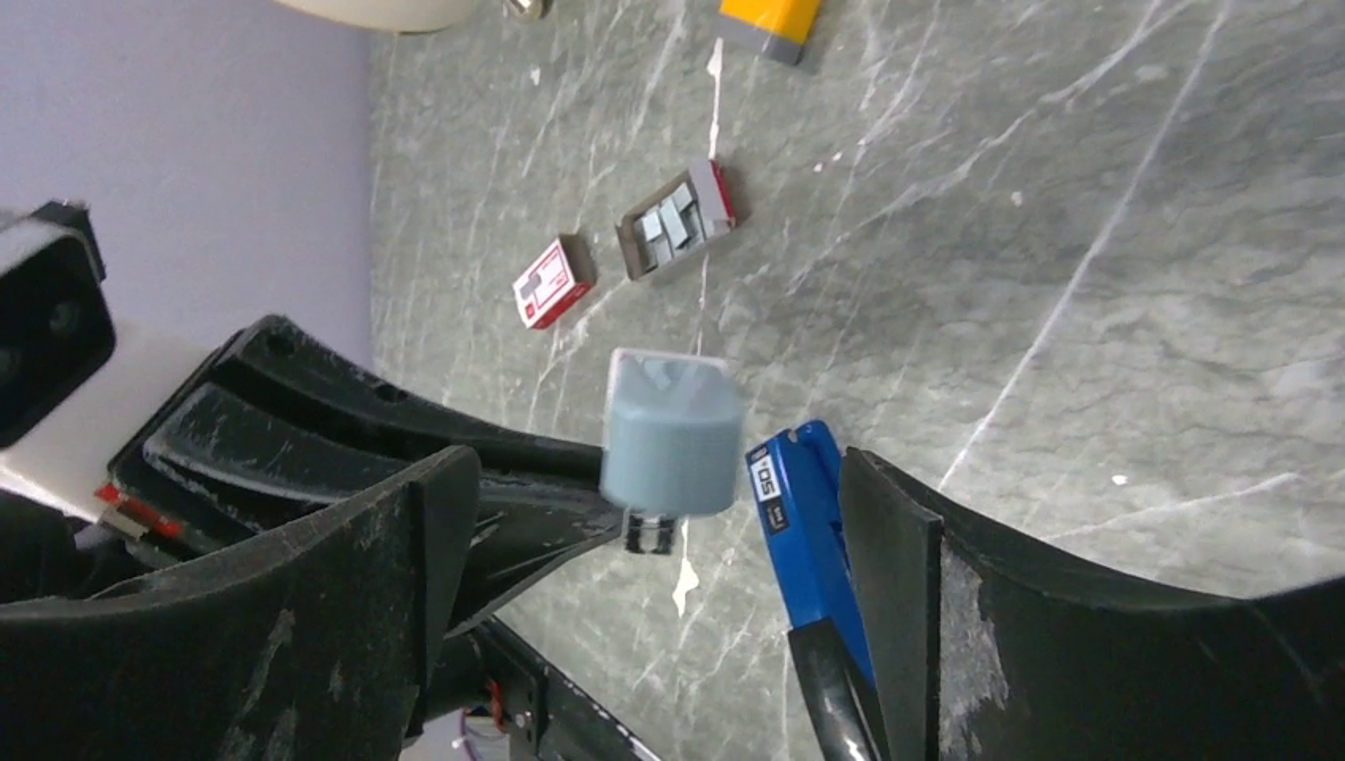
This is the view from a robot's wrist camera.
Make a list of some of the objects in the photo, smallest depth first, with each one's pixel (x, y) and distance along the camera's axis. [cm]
1. blue stapler: [795, 474], 30.4 cm
2. open small box: [693, 210], 37.1 cm
3. red and white box: [562, 275], 44.8 cm

